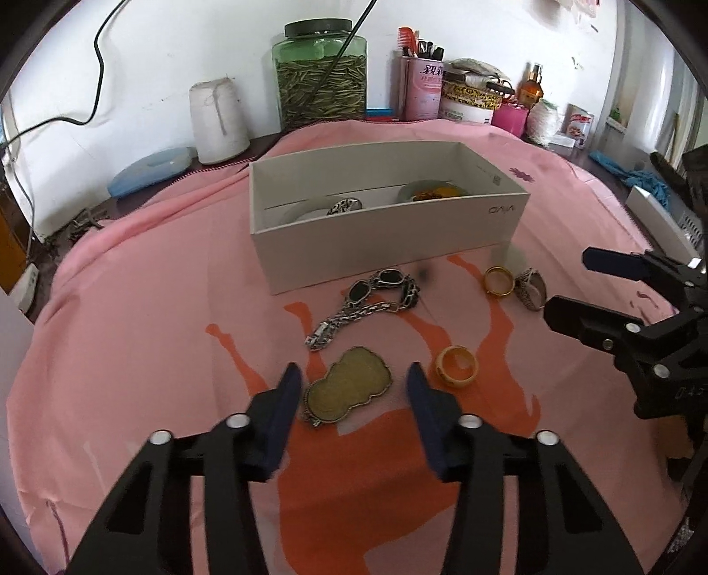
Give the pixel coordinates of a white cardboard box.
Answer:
(390,239)

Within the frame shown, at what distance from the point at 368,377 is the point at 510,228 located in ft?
0.502

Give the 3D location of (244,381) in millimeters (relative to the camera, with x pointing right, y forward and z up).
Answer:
(-56, 125, -40)

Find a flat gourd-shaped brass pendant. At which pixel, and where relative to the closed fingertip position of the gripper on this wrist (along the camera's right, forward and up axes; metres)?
(347, 385), offset (-0.003, -0.007, -0.005)

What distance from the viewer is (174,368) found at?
0.127 meters

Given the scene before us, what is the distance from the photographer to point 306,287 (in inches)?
6.32

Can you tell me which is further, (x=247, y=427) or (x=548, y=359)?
(x=548, y=359)

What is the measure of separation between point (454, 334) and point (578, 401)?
0.300 ft

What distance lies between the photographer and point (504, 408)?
11.5cm

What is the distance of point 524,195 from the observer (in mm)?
154

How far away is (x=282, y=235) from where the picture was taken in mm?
126

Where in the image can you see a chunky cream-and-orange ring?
(458,366)

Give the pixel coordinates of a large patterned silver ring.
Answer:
[530,288]

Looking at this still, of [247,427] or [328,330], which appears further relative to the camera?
[328,330]

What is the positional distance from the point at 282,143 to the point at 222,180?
76mm

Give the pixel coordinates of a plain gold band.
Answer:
(499,281)

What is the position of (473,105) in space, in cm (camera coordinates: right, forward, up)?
(18.0, 30.7, 29.9)

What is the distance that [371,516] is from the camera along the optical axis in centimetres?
8.8

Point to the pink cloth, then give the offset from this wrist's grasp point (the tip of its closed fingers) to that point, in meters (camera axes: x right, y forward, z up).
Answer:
(132,354), offset (-0.143, -0.001, 0.000)

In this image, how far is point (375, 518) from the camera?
87mm

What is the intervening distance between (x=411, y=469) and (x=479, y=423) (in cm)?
4.8

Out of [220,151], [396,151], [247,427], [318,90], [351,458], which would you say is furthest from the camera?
[220,151]

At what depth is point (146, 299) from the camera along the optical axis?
0.511 ft
